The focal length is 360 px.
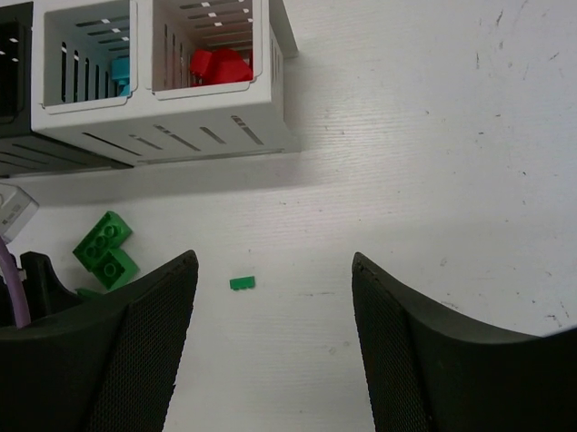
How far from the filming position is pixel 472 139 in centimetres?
33.1

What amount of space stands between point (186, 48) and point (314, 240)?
8.24 inches

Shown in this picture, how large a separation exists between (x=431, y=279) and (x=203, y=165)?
0.26m

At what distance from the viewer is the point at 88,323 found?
7.5cm

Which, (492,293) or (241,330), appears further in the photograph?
(241,330)

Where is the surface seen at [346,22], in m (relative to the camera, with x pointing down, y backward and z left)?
(-0.197, -0.362, -0.059)

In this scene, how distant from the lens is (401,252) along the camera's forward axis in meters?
0.34

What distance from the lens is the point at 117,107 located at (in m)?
0.26

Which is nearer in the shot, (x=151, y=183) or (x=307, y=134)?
(x=307, y=134)

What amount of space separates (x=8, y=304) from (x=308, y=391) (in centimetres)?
26.8

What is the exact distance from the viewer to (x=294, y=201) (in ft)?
1.18

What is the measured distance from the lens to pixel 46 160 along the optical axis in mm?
348

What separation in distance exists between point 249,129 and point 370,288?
0.20 meters

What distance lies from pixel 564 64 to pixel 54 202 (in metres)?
0.55

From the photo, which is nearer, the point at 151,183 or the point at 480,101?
the point at 480,101

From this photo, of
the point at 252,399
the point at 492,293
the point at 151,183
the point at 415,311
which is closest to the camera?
the point at 415,311

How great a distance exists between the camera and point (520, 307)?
1.031ft

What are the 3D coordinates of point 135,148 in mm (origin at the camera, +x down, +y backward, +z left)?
(-62, -326, 140)

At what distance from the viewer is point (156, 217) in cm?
38.6

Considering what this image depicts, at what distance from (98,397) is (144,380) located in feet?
0.08

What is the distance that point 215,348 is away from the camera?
0.36m

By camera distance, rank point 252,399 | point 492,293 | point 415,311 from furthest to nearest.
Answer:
point 252,399
point 492,293
point 415,311

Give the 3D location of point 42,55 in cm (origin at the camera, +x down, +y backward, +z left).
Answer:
(-12.2, -27.0, 18.8)
